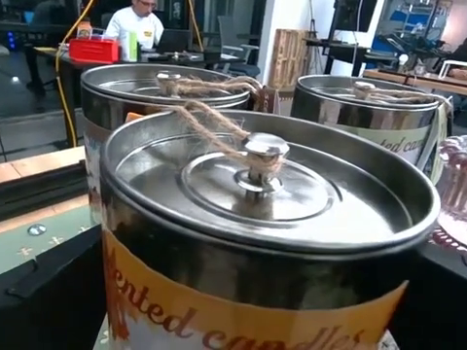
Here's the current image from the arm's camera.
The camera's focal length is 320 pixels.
Q1. Is the orange label near [164, 316] farther from the gripper's fingertips than 1.1 in, taking the shortest straight path? Return a boolean.
A1. True

Q2. Which vertical direction in the image is the orange label near [164, 316] from the tin near [247, 263]? Answer up or down.
A2. down

Q3. Toward the tin near [247, 263]: must the orange label near [164, 316] shift left or right in the frame?
A3. right

